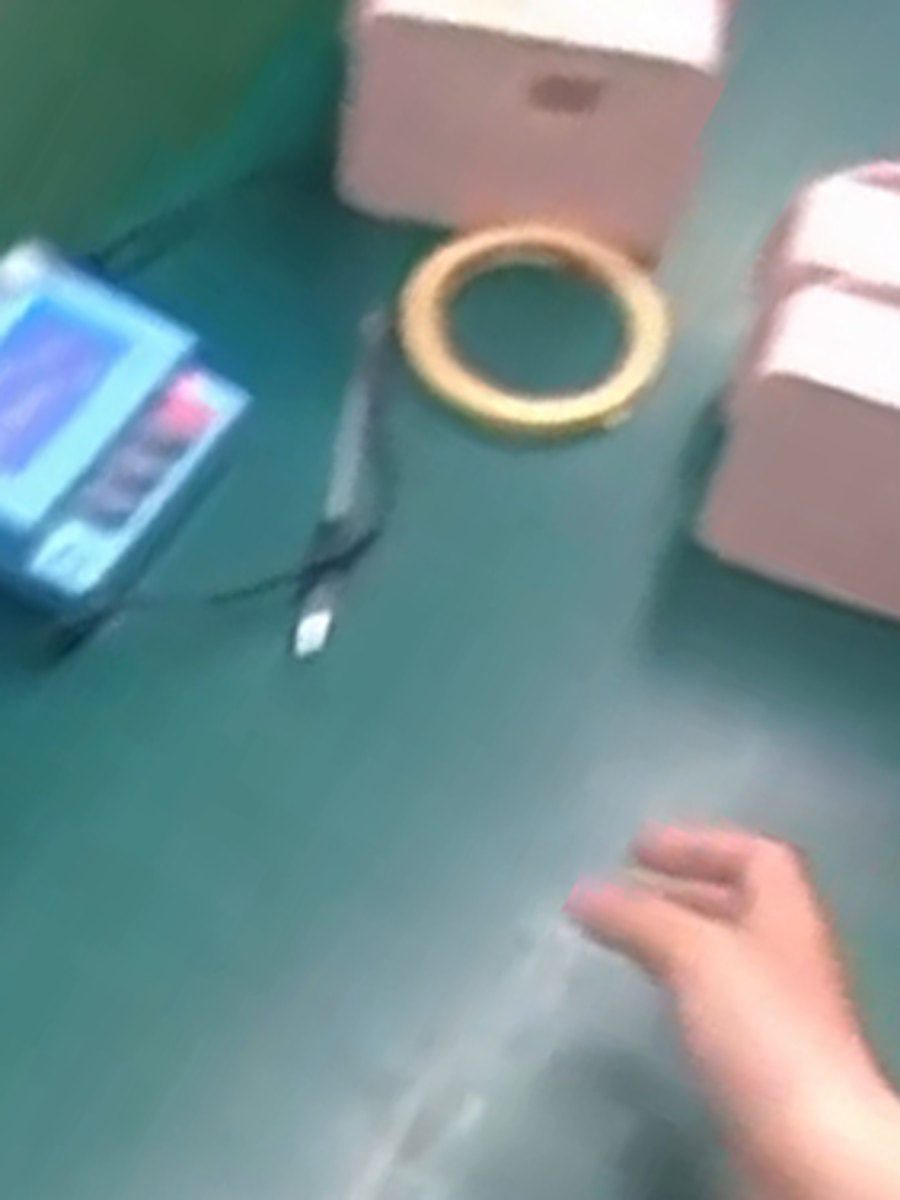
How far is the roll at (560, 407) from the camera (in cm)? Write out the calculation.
Opposite edges: (393, 329), (671, 329)
True span ≈ 10.4 cm
Span in the image = 671 - 393 = 278 px
Focal length ≈ 2260 px
Distance from the camera = focal length * true span / span in the image = 2260 * 10.4 / 278 = 84.5 cm
